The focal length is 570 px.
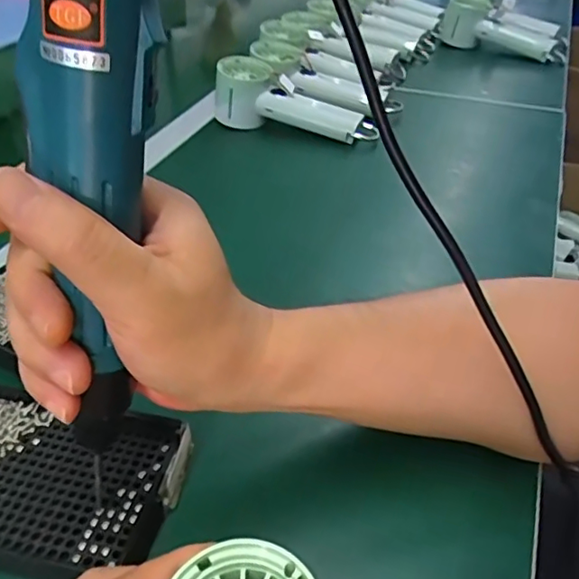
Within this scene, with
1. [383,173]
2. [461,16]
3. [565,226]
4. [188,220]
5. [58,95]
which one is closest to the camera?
[58,95]

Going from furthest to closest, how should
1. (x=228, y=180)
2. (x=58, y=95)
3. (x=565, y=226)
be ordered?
(x=565, y=226) > (x=228, y=180) > (x=58, y=95)

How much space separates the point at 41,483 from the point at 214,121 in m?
0.497

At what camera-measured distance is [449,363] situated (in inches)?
10.75

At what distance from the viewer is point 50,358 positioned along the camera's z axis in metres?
0.212

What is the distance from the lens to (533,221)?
53.3cm

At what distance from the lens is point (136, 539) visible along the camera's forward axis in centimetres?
27.4

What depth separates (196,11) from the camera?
2.285m

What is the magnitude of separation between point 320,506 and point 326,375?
0.413 feet

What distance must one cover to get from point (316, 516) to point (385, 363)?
13.2cm

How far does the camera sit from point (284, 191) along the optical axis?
0.745m

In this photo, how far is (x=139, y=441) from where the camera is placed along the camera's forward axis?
318mm

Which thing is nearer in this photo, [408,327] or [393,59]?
[408,327]

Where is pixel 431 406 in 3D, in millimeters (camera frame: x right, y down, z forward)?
(69, 57, 276)

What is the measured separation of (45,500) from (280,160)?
0.508 m

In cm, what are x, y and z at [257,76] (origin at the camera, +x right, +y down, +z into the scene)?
(-3.7, -24.6, 65.4)

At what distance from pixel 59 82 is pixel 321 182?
54.3cm

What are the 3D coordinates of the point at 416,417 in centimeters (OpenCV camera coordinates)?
(6.3, 6.3, 28.1)

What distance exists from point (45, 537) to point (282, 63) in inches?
22.80

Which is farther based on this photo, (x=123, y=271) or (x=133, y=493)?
(x=133, y=493)

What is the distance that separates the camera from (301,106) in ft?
2.068

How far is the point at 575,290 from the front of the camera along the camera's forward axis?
302 millimetres

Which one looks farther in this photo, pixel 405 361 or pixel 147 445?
pixel 147 445
